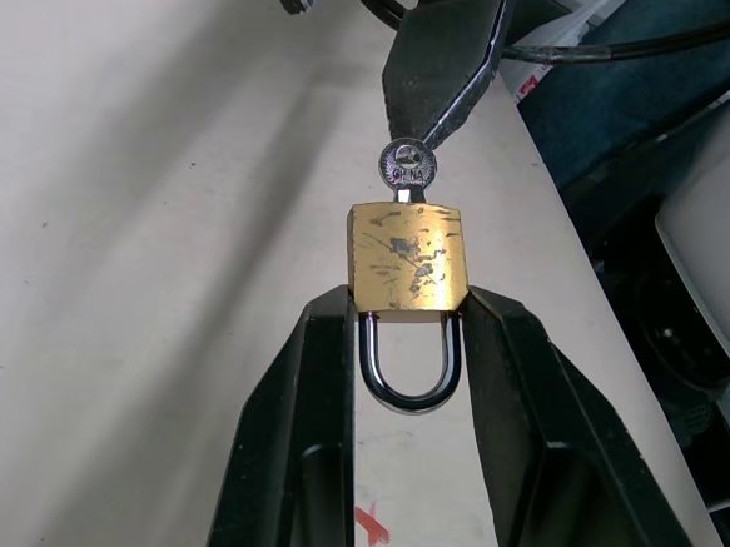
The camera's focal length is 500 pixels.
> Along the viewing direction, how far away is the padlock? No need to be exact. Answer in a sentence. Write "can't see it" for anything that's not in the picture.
I'd estimate 9 centimeters.
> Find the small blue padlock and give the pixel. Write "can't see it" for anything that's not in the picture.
can't see it
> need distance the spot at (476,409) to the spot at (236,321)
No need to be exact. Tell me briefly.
Close to 10 centimeters.
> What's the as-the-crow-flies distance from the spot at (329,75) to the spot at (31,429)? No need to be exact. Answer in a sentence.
It's about 20 centimeters.
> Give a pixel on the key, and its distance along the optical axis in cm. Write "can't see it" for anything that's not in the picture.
(406,169), 10 centimeters
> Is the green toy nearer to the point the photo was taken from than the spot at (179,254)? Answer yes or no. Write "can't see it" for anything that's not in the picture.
can't see it
